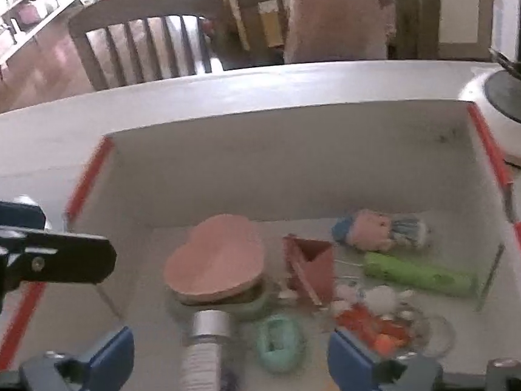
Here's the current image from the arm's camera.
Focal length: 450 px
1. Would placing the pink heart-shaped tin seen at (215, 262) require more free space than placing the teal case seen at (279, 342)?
yes
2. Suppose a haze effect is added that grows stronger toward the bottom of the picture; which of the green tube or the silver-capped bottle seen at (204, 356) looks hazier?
the silver-capped bottle
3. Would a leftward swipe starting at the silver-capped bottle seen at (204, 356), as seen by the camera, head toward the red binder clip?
no
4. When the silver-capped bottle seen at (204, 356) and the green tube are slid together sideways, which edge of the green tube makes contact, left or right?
left
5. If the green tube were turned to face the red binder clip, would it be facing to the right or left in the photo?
left
